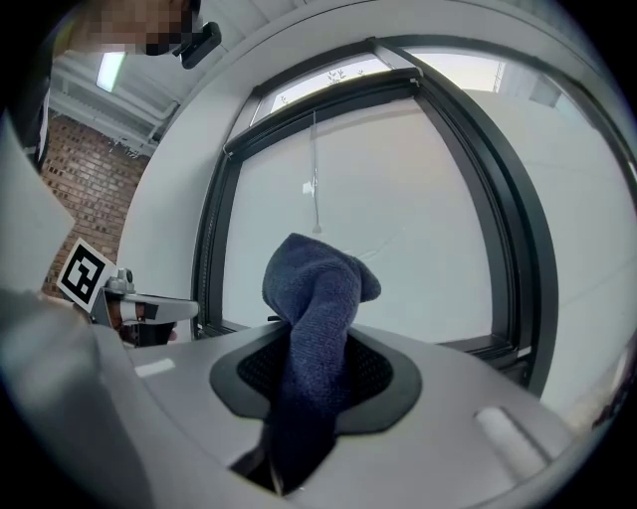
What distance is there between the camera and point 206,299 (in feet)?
1.449

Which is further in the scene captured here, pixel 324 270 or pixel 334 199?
pixel 334 199

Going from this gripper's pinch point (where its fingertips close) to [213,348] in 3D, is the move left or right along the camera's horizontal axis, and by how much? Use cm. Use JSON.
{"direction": "left", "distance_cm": 4.4}

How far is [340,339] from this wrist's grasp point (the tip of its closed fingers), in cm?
3.4

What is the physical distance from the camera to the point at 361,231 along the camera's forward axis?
0.339m

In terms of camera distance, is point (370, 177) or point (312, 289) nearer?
point (312, 289)

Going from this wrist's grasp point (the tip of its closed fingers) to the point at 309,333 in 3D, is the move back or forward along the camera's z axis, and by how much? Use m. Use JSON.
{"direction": "back", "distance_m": 0.029}

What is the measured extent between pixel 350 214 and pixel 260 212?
0.320 m

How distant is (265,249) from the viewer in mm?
453

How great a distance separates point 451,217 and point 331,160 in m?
0.358

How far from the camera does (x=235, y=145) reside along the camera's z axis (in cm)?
54.6

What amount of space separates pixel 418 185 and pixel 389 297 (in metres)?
0.269

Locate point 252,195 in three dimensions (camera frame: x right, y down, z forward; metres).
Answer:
(-0.261, -0.219, 0.543)

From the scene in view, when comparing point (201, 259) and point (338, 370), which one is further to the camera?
point (201, 259)

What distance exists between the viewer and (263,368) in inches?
2.62

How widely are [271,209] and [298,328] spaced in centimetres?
46.1

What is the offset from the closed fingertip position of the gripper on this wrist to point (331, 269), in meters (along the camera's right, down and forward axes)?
(0.016, -0.040, -0.008)

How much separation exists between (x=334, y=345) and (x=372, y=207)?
0.330 metres

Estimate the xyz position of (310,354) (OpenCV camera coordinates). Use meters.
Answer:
(-0.005, 0.056, 0.072)

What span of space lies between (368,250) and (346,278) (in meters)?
0.248

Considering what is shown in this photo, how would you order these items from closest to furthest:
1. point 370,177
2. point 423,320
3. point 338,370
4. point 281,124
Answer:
point 338,370, point 423,320, point 370,177, point 281,124

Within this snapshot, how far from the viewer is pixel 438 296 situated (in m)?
0.245

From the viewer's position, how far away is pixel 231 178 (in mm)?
587

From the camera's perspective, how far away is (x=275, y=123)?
0.465 m

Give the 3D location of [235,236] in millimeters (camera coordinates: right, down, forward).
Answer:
(-321, -57, 535)

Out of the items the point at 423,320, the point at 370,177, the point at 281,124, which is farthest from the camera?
the point at 281,124

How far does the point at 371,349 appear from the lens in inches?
2.62
